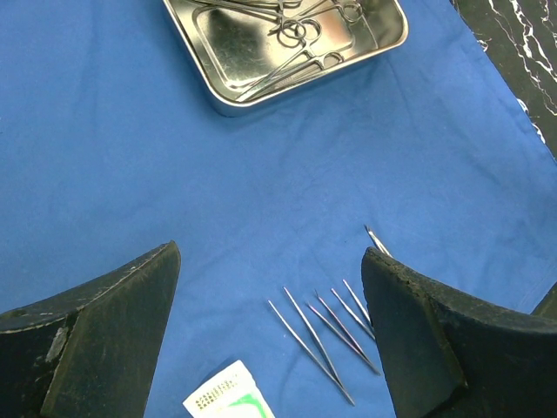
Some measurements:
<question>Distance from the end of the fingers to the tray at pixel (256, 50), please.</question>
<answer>28.3 centimetres.</answer>
